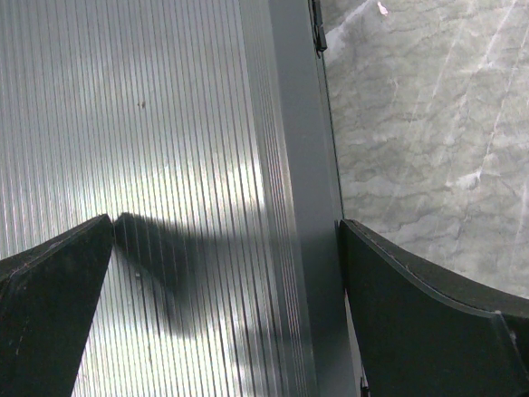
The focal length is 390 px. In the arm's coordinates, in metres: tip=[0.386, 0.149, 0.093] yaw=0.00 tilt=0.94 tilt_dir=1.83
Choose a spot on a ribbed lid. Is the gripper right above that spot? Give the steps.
Ribbed lid: at (91, 116)
Going straight down, the gripper lands at: (222, 226)
Error right in the picture ≈ -0.050 m
Error up in the picture ≈ 0.043 m
Picture right, in the arm's axes = (cos(yaw), sin(yaw)) = (cos(0.00), sin(0.00)) = (1.000, 0.000)
Picture up, in the arm's axes = (-sin(yaw), cos(yaw)) = (0.000, 1.000)
Move = error right × picture right + error up × picture up = -0.050 × (1.000, 0.000) + 0.043 × (0.000, 1.000) = (-0.050, 0.043) m
Target = tip + move = (0.386, 0.149) + (-0.050, 0.043) = (0.336, 0.192) m
Length of the move = √((-0.050)² + 0.043²) = 0.066 m
Lined up (within 0.02 m)? 0.066 ≥ 0.02, so no
